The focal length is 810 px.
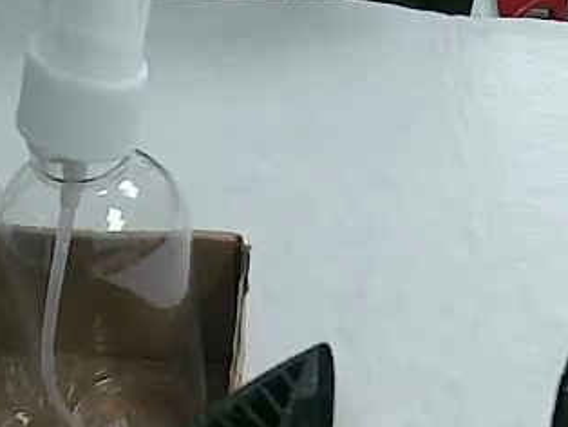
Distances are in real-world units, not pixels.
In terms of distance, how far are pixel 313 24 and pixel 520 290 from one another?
0.651 feet

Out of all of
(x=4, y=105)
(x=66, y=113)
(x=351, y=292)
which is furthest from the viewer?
(x=4, y=105)

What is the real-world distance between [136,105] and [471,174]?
215 mm

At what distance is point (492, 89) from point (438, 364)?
176mm

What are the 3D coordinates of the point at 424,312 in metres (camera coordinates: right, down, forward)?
(0.049, 0.035, 0.283)

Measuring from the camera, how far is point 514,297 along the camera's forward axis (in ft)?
0.949

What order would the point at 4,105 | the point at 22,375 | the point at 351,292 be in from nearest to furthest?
the point at 22,375 < the point at 351,292 < the point at 4,105

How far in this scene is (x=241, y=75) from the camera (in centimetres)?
39.5

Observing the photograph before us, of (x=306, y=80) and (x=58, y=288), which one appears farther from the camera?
(x=306, y=80)

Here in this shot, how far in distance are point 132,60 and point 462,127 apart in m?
0.243

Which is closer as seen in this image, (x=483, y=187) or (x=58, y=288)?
(x=58, y=288)

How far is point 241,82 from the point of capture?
38.9 centimetres

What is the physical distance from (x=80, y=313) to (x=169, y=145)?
17.8 centimetres

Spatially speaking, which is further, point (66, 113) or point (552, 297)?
point (552, 297)

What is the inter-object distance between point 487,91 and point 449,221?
0.327 ft

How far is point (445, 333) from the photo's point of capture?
0.275 meters

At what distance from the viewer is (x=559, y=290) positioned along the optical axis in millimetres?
292

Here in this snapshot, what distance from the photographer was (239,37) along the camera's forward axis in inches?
16.50

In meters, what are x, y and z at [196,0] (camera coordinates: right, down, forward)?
(-0.044, -0.109, 0.441)

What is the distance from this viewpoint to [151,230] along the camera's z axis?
0.171m

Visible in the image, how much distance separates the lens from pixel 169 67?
0.397 meters

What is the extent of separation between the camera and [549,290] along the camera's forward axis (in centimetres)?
29.2

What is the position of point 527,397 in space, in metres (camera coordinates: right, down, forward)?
(0.079, 0.059, 0.254)
